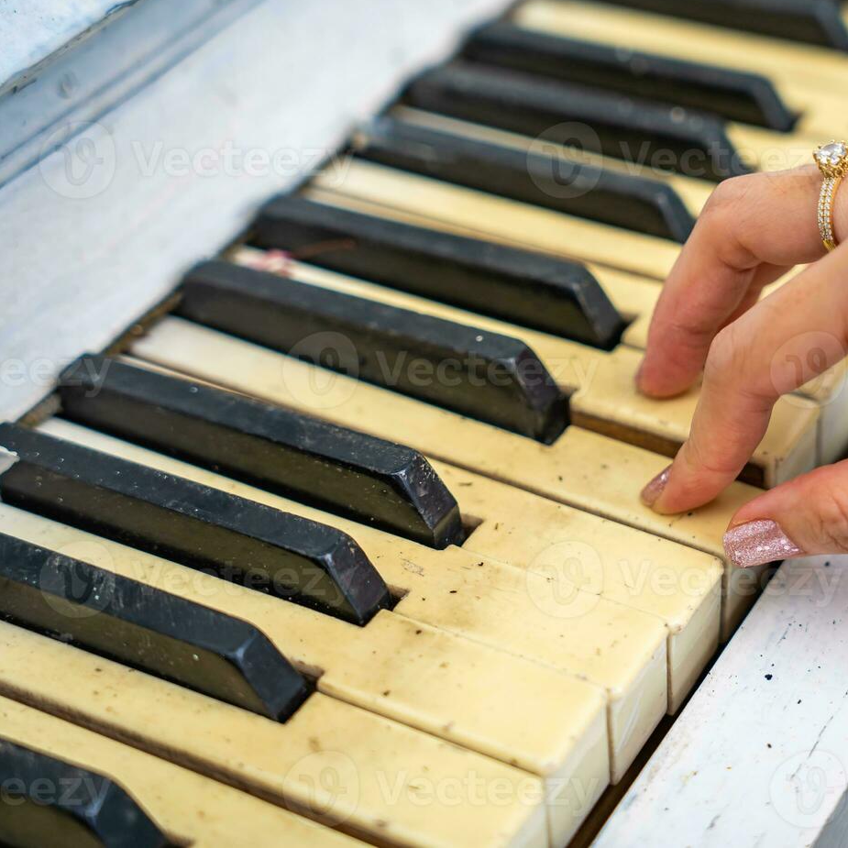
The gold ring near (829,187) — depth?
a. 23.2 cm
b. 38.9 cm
b.

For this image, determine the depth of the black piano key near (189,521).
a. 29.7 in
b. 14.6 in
b.

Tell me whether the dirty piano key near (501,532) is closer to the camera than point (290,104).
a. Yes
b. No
a.

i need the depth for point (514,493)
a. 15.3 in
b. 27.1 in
a.

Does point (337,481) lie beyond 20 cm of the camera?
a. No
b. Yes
b.

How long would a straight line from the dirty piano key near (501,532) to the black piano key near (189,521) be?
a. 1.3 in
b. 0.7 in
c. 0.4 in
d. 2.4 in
d.

